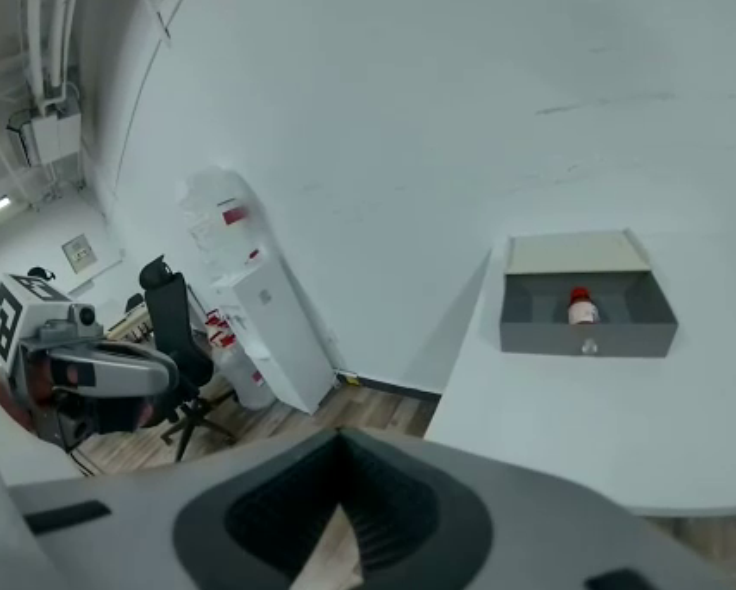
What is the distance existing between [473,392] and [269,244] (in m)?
1.027

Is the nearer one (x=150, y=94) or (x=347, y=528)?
(x=347, y=528)

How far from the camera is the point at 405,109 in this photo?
587mm

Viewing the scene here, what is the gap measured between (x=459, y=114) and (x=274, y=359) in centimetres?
108.8

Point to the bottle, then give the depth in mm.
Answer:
(581,306), 310 mm

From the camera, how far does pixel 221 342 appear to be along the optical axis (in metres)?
1.231

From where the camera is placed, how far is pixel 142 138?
3.842 feet

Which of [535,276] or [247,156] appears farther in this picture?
[247,156]

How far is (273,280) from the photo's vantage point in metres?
1.072

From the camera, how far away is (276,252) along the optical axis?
1099 mm

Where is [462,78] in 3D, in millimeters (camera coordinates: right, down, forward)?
(225, -492, 487)

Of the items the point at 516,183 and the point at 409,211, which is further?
the point at 409,211

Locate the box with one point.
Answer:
[640, 330]

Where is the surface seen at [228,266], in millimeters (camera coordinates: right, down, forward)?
(-576, -122, 986)

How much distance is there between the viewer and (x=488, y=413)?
0.849ft

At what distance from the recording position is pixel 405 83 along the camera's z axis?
0.550 metres

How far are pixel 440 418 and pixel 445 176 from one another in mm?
584

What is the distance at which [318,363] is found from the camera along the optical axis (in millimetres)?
1284

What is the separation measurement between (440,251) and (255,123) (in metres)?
0.785
